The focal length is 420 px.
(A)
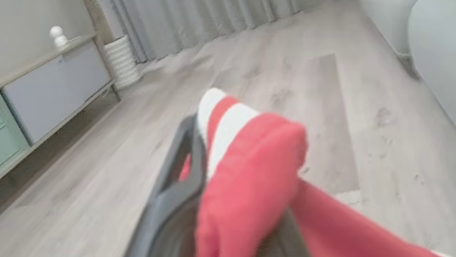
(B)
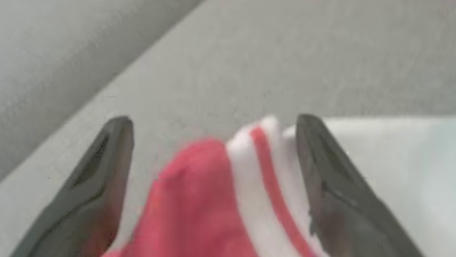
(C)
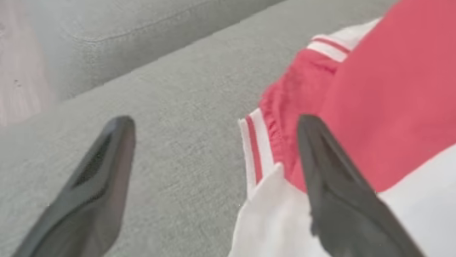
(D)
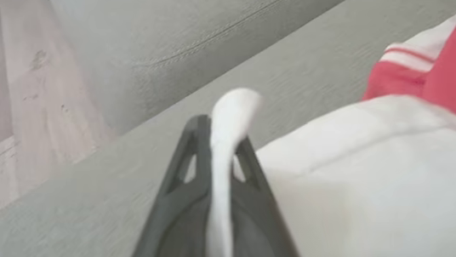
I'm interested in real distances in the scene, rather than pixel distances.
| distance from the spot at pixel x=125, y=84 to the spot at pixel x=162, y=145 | 0.2 meters. |
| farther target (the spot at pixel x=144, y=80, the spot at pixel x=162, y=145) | The spot at pixel x=144, y=80. |
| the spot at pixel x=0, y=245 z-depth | 0.3 meters. |
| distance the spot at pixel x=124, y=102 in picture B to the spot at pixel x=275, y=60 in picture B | 0.1 meters. |
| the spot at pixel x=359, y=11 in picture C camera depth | 0.3 meters. |
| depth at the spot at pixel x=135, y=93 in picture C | 0.3 meters. |
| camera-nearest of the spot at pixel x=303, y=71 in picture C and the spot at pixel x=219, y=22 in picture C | The spot at pixel x=303, y=71 in picture C. |
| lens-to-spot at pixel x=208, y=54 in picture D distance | 0.5 meters. |
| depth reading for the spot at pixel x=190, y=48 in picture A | 3.7 meters. |
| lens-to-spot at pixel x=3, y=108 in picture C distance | 1.0 meters. |
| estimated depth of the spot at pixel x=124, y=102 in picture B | 0.3 meters. |
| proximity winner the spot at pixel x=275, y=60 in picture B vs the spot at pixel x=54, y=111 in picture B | The spot at pixel x=275, y=60 in picture B. |
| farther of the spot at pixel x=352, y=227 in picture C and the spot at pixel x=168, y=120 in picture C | The spot at pixel x=168, y=120 in picture C. |
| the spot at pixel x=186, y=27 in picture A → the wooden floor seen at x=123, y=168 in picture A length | 2.1 meters. |
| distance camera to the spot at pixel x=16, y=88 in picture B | 0.4 meters. |
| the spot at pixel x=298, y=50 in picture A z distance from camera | 2.4 meters. |
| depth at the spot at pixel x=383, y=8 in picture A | 1.6 meters. |
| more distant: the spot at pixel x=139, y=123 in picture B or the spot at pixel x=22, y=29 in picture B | The spot at pixel x=22, y=29 in picture B. |
